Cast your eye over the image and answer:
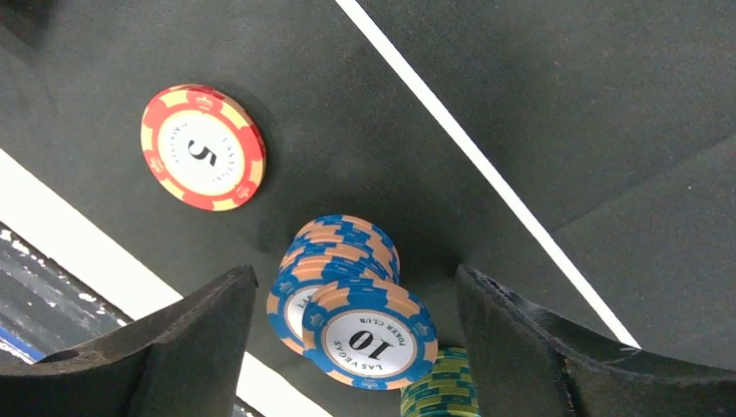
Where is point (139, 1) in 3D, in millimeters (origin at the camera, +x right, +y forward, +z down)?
(-65, 123, -59)

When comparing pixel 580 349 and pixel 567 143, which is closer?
pixel 580 349

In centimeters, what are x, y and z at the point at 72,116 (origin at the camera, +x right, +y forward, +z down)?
(-10.0, 14.5, -3.1)

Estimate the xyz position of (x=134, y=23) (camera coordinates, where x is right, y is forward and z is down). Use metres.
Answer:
(-0.068, 0.126, -0.054)

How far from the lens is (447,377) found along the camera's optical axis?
6.20 inches

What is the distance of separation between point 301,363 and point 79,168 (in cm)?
11.7

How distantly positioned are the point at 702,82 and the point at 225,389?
148 mm

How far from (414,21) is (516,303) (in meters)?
0.077

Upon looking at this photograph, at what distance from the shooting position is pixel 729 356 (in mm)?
153

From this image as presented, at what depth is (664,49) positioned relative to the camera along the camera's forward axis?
110 mm

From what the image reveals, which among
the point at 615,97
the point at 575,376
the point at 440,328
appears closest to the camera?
the point at 575,376

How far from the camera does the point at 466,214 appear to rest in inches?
5.54

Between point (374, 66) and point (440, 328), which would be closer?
point (374, 66)

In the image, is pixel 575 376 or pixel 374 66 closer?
pixel 575 376

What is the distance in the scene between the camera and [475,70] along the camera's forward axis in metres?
0.119

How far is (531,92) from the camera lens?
4.71 inches

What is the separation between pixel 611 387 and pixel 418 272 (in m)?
0.096

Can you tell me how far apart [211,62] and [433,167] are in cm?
7.4

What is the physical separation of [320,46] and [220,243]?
0.271 ft

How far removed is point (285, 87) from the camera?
129mm

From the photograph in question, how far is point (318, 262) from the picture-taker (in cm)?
12.6

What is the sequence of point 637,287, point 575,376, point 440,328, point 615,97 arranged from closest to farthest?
point 575,376 < point 615,97 < point 637,287 < point 440,328

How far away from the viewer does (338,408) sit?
20.2 centimetres
